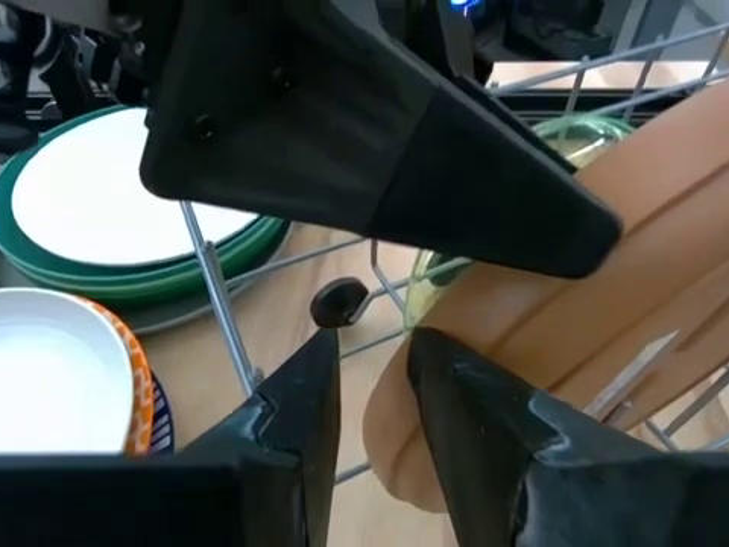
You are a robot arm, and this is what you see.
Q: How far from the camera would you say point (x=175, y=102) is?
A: 3.3in
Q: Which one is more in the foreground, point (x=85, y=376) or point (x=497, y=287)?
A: point (x=497, y=287)
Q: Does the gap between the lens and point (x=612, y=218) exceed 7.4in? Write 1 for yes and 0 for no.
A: 0
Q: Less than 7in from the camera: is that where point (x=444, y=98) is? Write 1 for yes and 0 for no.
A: 1
